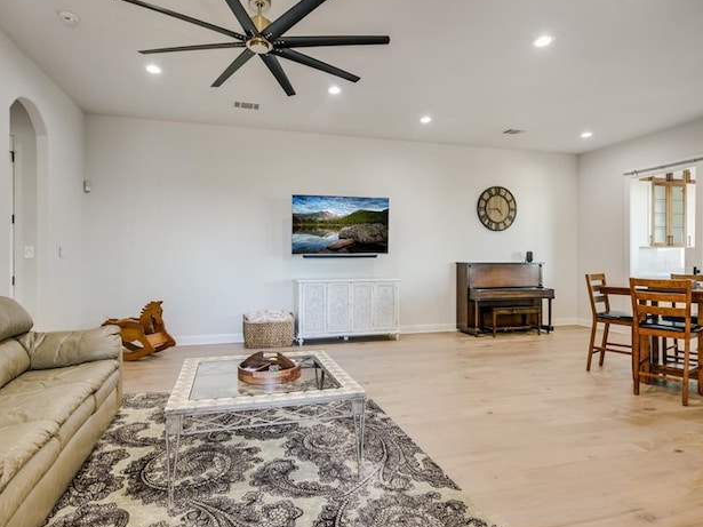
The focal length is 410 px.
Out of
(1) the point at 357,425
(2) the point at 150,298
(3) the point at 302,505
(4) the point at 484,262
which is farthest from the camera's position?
(4) the point at 484,262

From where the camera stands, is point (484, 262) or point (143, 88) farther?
point (484, 262)

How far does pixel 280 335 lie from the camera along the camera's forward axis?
16.7ft

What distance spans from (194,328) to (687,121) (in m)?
6.85

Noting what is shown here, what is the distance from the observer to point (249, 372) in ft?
7.78

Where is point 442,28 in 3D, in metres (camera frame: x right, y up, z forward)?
(0.68, 1.76, 3.06)

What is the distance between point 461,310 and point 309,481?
4.63 m

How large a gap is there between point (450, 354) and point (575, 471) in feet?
8.48

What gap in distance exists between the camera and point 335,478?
213 cm

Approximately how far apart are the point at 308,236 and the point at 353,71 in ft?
7.63

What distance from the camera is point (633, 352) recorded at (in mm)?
3577

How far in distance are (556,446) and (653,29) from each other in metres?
3.11

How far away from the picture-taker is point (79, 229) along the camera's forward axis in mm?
4845

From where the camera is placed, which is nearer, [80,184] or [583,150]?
[80,184]

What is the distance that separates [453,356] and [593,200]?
3924mm

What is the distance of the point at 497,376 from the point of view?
13.1ft

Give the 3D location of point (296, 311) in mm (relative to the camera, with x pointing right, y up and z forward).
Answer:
(-742, -647, 5529)

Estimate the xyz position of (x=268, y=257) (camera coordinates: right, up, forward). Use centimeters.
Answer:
(-114, 8, 559)

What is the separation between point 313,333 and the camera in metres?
5.34

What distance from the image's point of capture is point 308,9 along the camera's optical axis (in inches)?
86.9

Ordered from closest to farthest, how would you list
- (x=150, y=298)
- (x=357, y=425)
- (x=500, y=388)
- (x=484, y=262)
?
(x=357, y=425)
(x=500, y=388)
(x=150, y=298)
(x=484, y=262)

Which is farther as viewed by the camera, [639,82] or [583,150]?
[583,150]

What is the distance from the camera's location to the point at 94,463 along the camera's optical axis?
2220 millimetres
